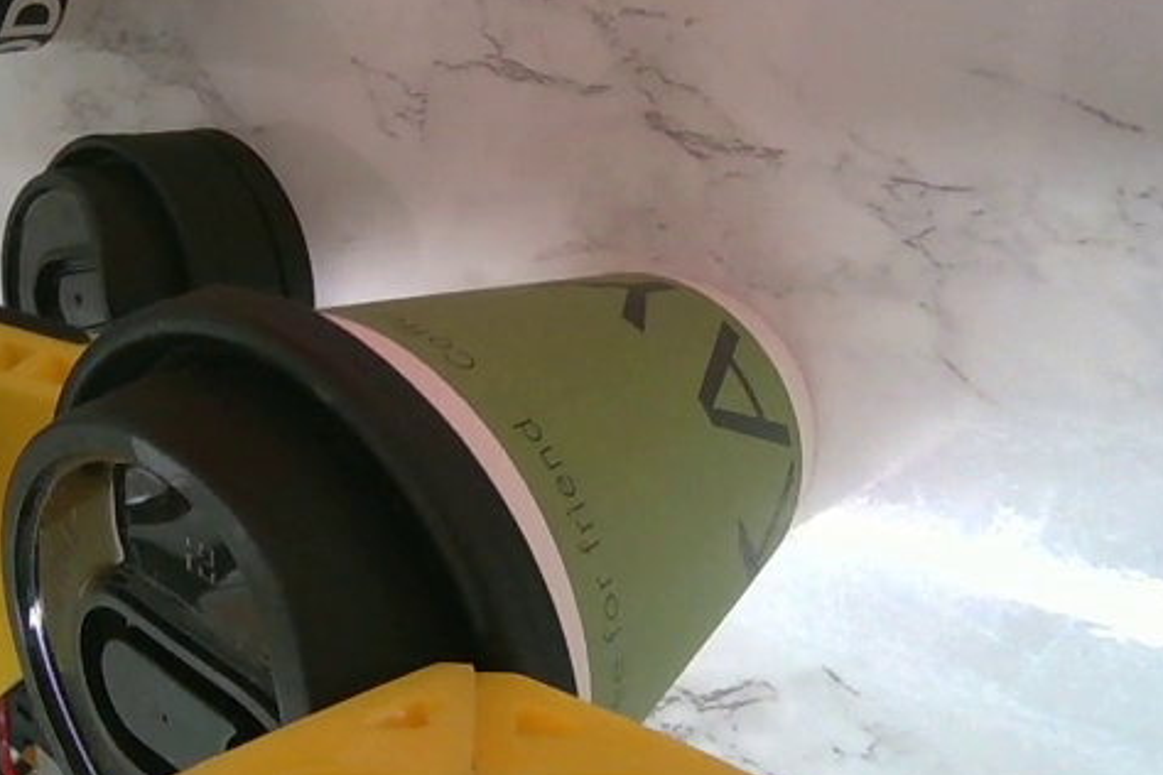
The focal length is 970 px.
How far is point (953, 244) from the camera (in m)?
0.160
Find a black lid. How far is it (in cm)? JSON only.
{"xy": [133, 221], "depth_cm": 24.2}
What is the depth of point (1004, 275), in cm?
15.6
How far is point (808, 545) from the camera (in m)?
0.189
